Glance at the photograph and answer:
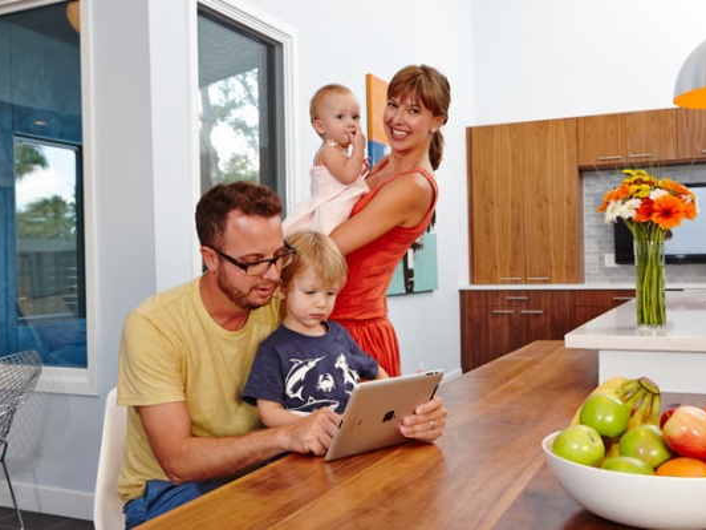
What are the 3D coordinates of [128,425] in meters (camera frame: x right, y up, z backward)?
(-0.48, -0.34, -1.67)

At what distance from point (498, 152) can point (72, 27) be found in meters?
3.68

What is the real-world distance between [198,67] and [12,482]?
198cm

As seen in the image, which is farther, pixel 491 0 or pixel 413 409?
pixel 491 0

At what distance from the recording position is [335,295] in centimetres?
169

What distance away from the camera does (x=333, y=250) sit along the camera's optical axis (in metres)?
1.69

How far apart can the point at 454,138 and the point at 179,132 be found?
10.4 ft

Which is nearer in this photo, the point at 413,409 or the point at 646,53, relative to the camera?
the point at 413,409

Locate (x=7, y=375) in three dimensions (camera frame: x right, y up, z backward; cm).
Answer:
(-148, -47, -335)

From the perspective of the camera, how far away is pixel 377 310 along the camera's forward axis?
1.99 metres

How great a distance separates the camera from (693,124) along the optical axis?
18.0 feet

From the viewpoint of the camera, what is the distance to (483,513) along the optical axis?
3.56ft

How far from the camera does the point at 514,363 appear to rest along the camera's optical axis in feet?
8.57

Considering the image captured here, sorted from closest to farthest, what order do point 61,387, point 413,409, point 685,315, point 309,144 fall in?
point 413,409, point 685,315, point 61,387, point 309,144

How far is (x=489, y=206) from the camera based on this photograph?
20.2ft

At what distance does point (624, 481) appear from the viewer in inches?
36.4

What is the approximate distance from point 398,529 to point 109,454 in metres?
0.85

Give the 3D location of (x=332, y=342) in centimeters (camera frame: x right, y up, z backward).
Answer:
(-4, -17, -169)

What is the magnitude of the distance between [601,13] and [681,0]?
586 mm

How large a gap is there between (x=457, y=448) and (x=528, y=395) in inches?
23.8

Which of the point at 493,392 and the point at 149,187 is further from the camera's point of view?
the point at 149,187

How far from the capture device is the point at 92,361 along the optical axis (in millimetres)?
3179

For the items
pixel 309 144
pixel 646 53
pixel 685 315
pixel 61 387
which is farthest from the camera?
pixel 646 53
